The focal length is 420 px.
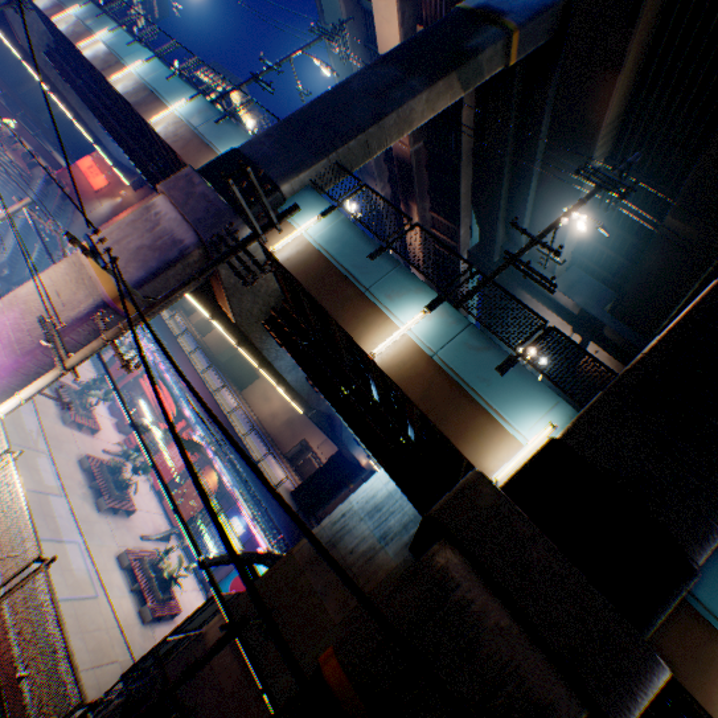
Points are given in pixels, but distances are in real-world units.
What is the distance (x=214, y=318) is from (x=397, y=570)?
475 inches

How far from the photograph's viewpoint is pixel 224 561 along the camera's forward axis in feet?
59.3

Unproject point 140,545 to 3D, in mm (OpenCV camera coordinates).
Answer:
(-13100, 11194, 26959)

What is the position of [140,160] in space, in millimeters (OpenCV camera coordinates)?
(-11673, -10675, 22744)

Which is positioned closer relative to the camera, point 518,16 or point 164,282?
point 164,282

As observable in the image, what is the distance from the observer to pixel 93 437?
1215 inches

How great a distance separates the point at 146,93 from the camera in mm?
19048

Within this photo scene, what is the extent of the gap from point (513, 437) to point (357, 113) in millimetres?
12049

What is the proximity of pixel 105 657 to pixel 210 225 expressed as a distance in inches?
743

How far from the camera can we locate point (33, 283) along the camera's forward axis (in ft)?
45.0

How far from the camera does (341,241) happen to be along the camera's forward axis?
12.8 meters

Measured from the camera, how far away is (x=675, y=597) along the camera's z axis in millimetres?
7130

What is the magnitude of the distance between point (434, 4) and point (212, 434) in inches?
1127

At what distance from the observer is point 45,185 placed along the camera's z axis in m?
41.5

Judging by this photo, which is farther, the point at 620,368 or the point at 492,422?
the point at 620,368

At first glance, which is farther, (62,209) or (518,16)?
(62,209)

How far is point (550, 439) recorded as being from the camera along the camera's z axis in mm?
8597

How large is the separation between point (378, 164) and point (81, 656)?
35.4 meters

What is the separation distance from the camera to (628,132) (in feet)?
59.5

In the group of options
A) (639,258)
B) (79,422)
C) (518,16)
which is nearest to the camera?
(518,16)

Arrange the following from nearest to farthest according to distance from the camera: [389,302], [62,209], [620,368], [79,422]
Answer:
[389,302]
[620,368]
[79,422]
[62,209]

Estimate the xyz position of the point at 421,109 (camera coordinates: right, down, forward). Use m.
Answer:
(2.29, -9.16, 14.91)

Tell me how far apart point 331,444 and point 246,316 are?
4019 centimetres
